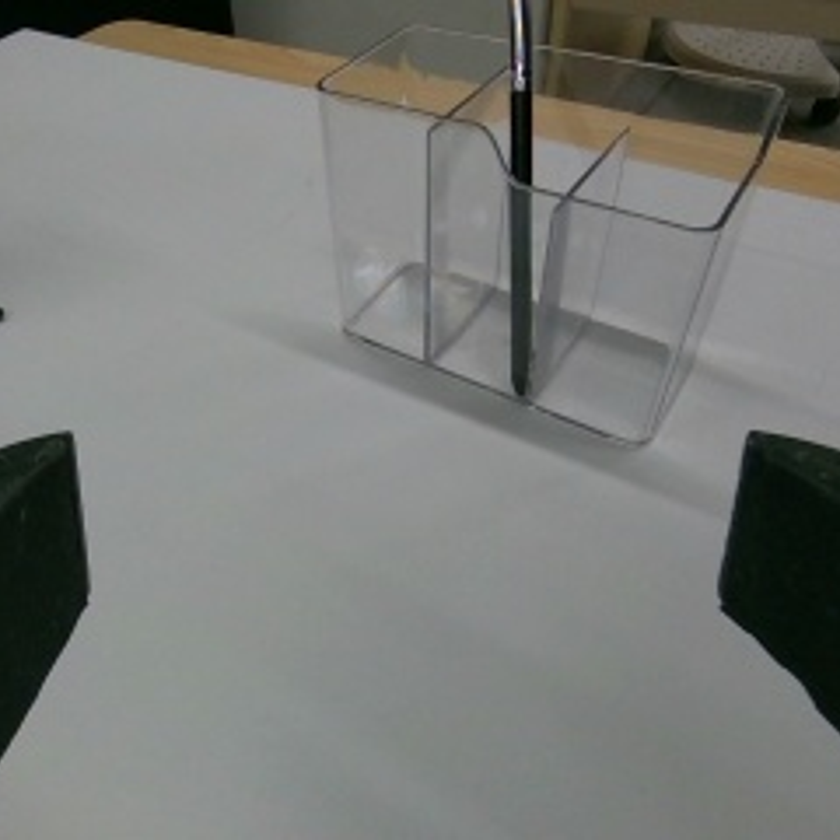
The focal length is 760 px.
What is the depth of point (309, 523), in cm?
24.5
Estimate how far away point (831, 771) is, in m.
0.18
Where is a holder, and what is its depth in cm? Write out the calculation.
Pixel: (652, 134)
Opposite edges: (451, 373), (567, 54)
Apparent size = sqrt((567 - 451)^2 + (373 - 54)^2) = 339 px
Physical size ≈ 11.2 cm
Distance = focal length * physical size / apparent size = 760 * 11.2 / 339 = 25.1 cm
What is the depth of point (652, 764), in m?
0.18
